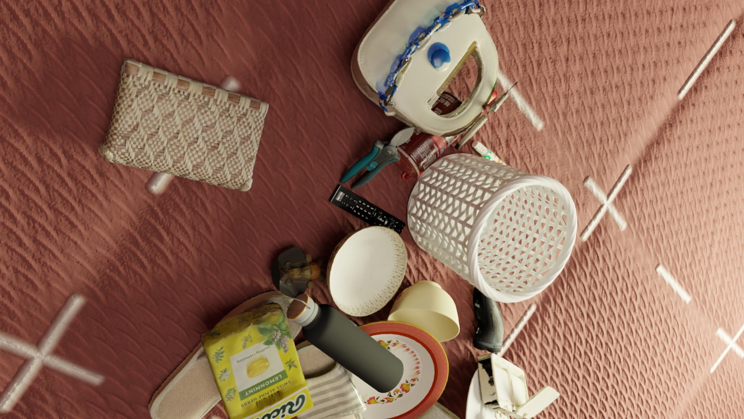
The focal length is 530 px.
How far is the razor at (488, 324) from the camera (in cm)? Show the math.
Edge pixels: (479, 291), (479, 349)
True size across the view ≈ 10.7 cm
Apparent size = 349 - 291 = 58 px
Depth = focal length * true size / apparent size = 530 * 10.7 / 58 = 97.8 cm
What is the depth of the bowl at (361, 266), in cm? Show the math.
Edge pixels: (368, 226), (368, 315)
True size across the view ≈ 13.6 cm
Apparent size = 315 - 226 = 89 px
Depth = focal length * true size / apparent size = 530 * 13.6 / 89 = 81.0 cm
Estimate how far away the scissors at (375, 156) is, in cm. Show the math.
Edge pixels: (340, 183), (414, 130)
True size across the view ≈ 13.1 cm
Apparent size = sqrt((414 - 340)^2 + (183 - 130)^2) = 91 px
Depth = focal length * true size / apparent size = 530 * 13.1 / 91 = 76.3 cm
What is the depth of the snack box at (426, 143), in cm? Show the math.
Edge pixels: (461, 101), (401, 176)
True size across the view ≈ 14.5 cm
Apparent size = sqrt((461 - 401)^2 + (176 - 101)^2) = 96 px
Depth = focal length * true size / apparent size = 530 * 14.5 / 96 = 80.1 cm
